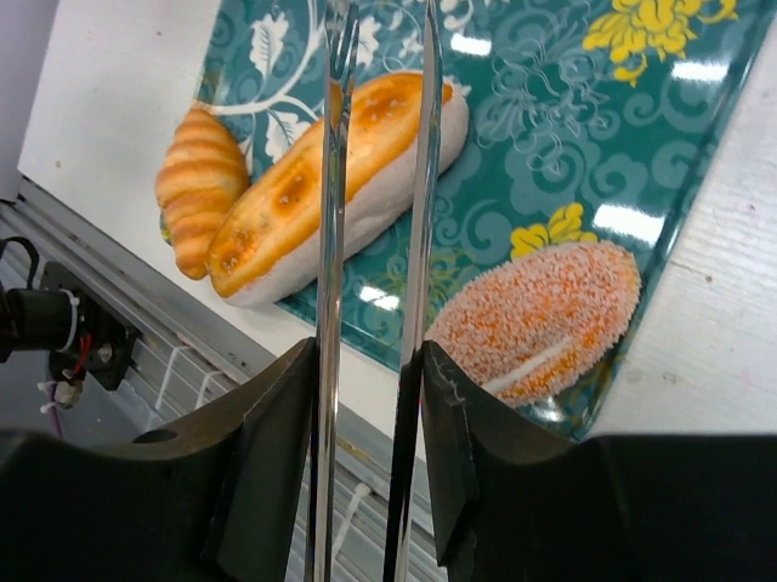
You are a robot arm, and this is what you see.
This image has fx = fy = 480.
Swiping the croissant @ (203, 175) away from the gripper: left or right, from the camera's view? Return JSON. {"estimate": "left"}
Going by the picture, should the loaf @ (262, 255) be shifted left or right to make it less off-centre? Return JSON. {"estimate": "right"}
